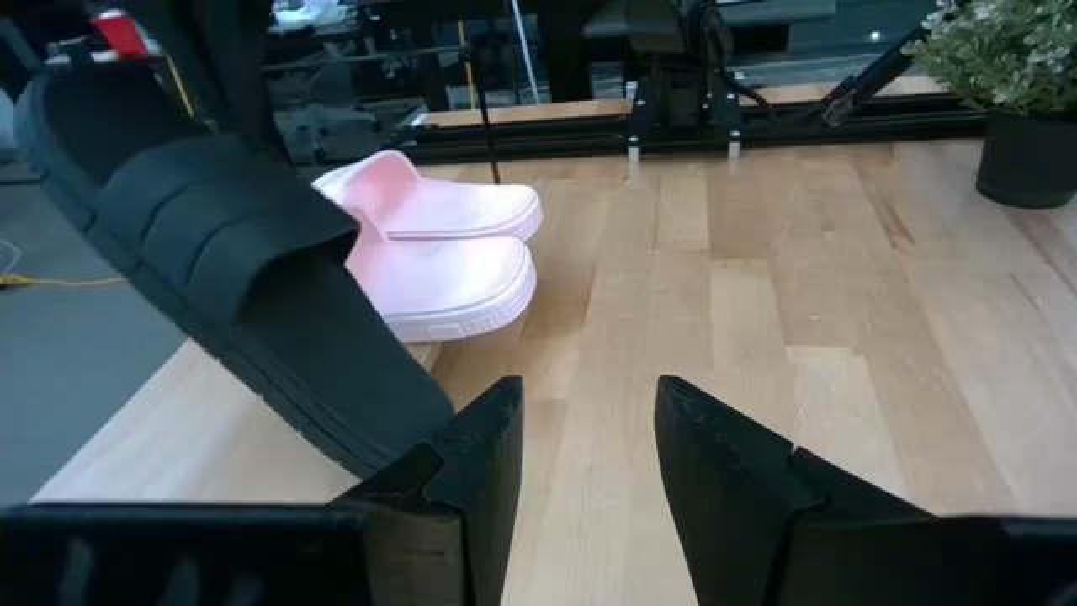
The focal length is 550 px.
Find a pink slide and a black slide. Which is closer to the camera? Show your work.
Pink slide: at (421, 209), depth ≈ 46.4 cm
Black slide: at (219, 233), depth ≈ 22.7 cm
Compare the depths: 22.7 < 46.4
Closer: black slide
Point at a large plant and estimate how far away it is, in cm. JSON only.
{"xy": [997, 51], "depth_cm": 39.0}
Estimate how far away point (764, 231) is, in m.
0.493
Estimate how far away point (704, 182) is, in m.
0.573
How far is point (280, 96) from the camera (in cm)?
314.2
